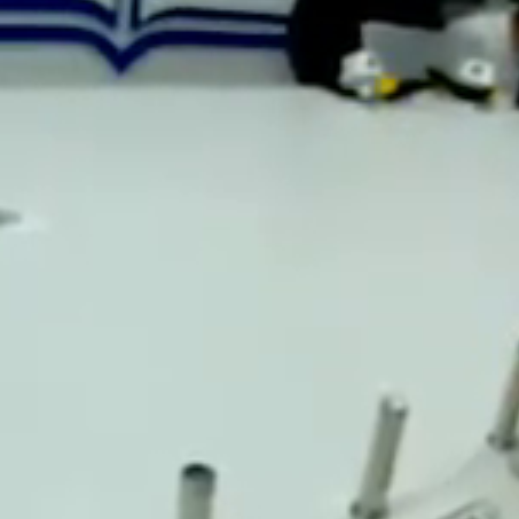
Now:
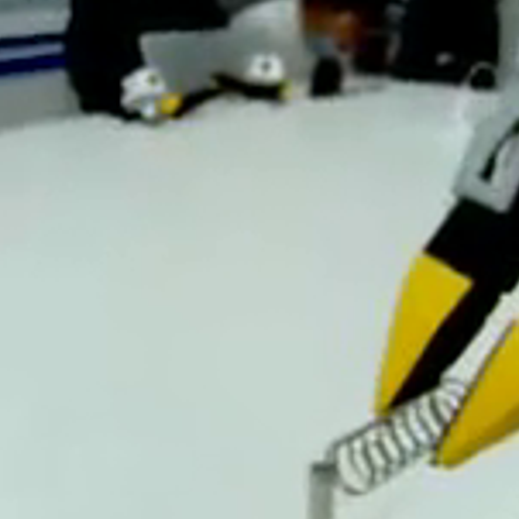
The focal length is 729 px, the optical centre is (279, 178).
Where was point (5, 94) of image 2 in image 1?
[217, 62]
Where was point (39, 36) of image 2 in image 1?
[256, 14]
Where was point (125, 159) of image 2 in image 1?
[345, 127]
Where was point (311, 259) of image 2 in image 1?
[512, 228]
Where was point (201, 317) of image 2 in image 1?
[412, 253]
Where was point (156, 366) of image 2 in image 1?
[371, 280]
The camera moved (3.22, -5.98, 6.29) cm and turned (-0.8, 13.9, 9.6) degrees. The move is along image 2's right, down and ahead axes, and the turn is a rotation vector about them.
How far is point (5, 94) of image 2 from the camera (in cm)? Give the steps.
Match in image 1: (217, 62)
Lens distortion: too large to triangulate
Estimated depth ≈ 242.2 cm
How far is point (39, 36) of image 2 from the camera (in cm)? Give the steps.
Match in image 1: (256, 14)
Lens distortion: too large to triangulate
Estimated depth ≈ 248.2 cm
